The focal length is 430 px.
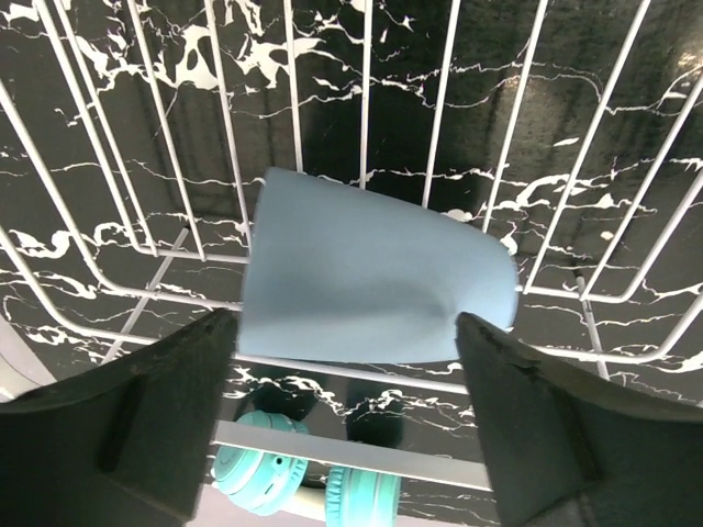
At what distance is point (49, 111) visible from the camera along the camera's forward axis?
0.225 meters

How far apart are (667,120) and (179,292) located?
0.296 m

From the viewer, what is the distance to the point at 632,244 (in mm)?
220

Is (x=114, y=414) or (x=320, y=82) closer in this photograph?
(x=114, y=414)

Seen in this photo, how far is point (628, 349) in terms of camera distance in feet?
0.880

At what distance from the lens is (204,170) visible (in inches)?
9.20

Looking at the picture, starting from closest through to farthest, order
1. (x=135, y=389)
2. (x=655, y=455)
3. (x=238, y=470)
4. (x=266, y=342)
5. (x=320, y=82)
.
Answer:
(x=655, y=455) < (x=135, y=389) < (x=266, y=342) < (x=320, y=82) < (x=238, y=470)

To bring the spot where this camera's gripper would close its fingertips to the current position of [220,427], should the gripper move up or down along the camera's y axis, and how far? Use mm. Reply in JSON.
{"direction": "down", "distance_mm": 51}

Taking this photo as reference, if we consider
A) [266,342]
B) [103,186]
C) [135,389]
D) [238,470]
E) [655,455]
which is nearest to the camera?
[655,455]

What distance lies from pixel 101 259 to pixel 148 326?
6.8 centimetres

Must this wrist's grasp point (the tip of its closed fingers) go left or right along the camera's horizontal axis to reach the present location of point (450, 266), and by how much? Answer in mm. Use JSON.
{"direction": "right", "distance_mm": 38}

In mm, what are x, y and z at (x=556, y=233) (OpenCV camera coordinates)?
(107, -18, 223)

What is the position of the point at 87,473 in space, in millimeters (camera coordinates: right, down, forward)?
(-42, 33, 67)

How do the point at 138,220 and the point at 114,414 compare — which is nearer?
the point at 114,414

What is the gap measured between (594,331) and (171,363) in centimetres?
20.5

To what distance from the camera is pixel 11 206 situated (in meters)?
0.276

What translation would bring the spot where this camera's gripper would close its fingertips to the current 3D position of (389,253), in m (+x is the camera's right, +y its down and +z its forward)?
(0.015, -0.024, 0.003)

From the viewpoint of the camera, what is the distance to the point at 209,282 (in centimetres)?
29.1

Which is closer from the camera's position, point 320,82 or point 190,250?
point 320,82

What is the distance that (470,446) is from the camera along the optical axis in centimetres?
37.3

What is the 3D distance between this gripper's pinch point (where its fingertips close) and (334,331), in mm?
6

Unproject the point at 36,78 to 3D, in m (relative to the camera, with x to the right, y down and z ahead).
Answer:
(-0.160, -0.096, 0.215)

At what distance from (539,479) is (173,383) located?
0.084m

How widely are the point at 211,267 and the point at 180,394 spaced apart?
18.8 centimetres

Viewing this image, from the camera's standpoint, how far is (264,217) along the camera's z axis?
150mm

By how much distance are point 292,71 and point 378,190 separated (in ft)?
0.232

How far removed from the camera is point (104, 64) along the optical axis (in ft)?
0.669
